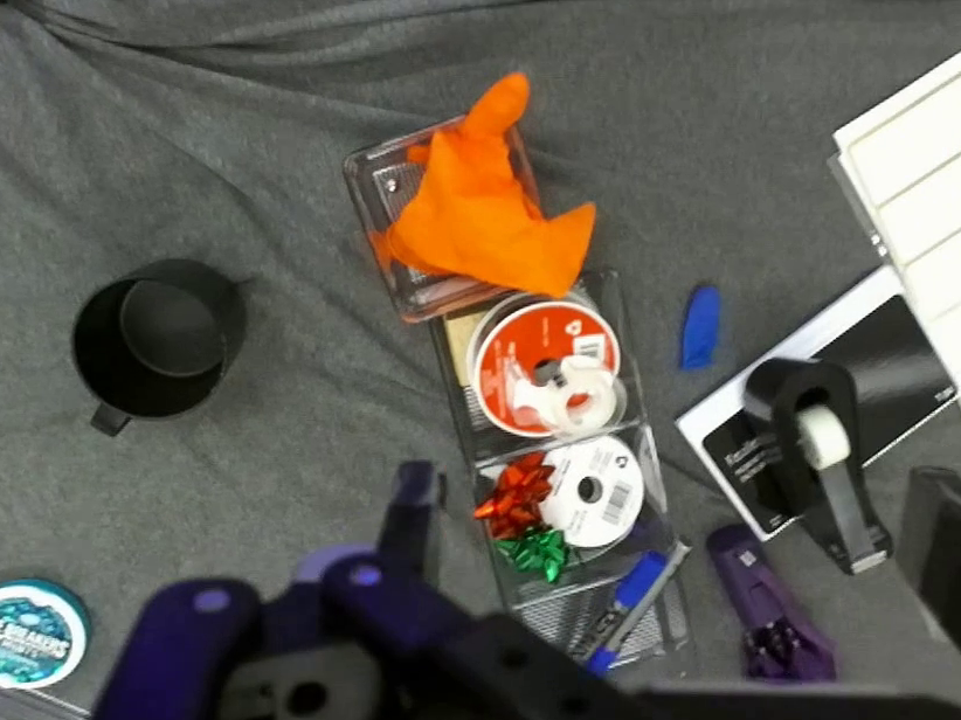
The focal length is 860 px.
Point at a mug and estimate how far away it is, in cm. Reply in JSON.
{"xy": [160, 325], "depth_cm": 53.7}
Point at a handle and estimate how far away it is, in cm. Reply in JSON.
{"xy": [108, 419], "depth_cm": 49.3}
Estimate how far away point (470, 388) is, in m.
0.576
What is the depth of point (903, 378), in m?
0.639
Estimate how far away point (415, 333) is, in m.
0.583
